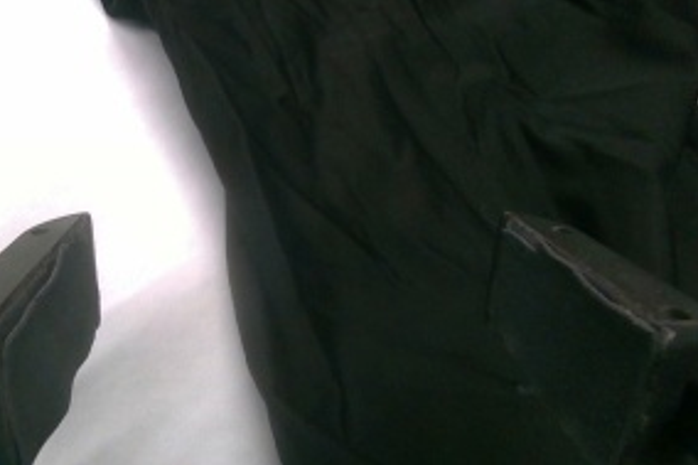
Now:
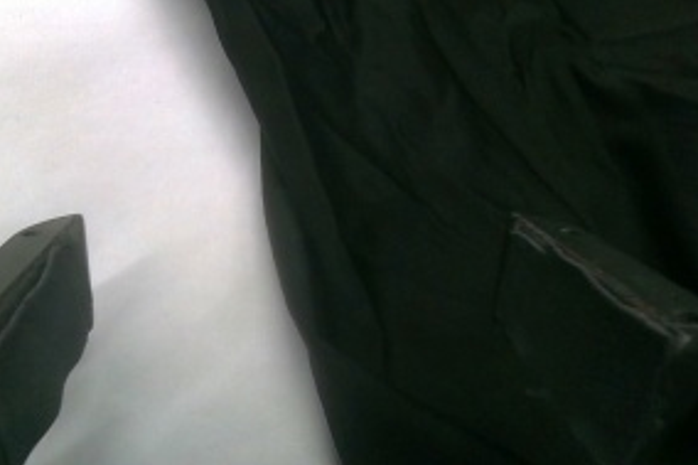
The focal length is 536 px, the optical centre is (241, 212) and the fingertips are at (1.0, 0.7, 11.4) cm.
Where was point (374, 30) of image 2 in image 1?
[335, 90]
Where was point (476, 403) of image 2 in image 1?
[429, 456]
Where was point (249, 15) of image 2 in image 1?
[212, 82]
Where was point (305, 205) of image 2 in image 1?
[266, 266]
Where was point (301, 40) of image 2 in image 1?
[264, 102]
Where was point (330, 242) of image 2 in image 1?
[289, 302]
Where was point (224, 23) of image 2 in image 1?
[189, 86]
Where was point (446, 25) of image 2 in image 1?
[403, 85]
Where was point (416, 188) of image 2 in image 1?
[374, 245]
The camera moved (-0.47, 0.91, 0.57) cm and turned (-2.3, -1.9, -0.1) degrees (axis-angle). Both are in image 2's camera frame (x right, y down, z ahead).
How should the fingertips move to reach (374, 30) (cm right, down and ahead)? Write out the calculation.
Same point in image 1: (335, 90)
Lens distortion: small
With the camera's turn undone = (335, 90) rotated by (2.3, 1.9, 0.1) degrees = (355, 66)
Shift in y = 66 - 30 = 36 px
Pixels from centre = 66 - 212 = -146 px
Depth = (focal length · move down - pixels from centre · move ahead) / shift = (536 · 0.91 - (-146) · 0.57) / 36 = (487.76 - (-83.22)) / 36 = 570.98 / 36 = 15.9 cm
Right of the camera = (x - centre x) · depth / focal length = (374 - 241) · 15.9 / 536 = 3.9 cm
Down from the camera = (y - centre y) · depth / focal length = (30 - 212) · 15.9 / 536 = -5.4 cm
Offset = (right, down, depth) - fingertips = (3.9, -5.4, 15.9) - (1.0, 0.7, 11.4) = (2.9, -6.1, 4.5) cm
Between the fingers? no
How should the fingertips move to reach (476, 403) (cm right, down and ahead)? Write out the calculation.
Same point in image 1: (429, 456)
Lens distortion: small
With the camera's turn undone = (429, 456) rotated by (2.3, 1.9, 0.1) degrees = (445, 434)
Shift in x = 445 - 476 = -31 px
Pixels from centre = 445 - 241 = 204 px
Depth = (focal length · move right - pixels from centre · move ahead) / shift = (536 · (-0.47) - 204 · 0.57) / (-31) = (-251.92 - 116.28) / (-31) = -368.2 / (-31) = 11.9 cm
Right of the camera = (x - centre x) · depth / focal length = (476 - 241) · 11.9 / 536 = 5.2 cm
Down from the camera = (y - centre y) · depth / focal length = (403 - 212) · 11.9 / 536 = 4.2 cm
Offset = (right, down, depth) - fingertips = (5.2, 4.2, 11.9) - (1.0, 0.7, 11.4) = (4.2, 3.5, 0.5) cm
Between the fingers? no
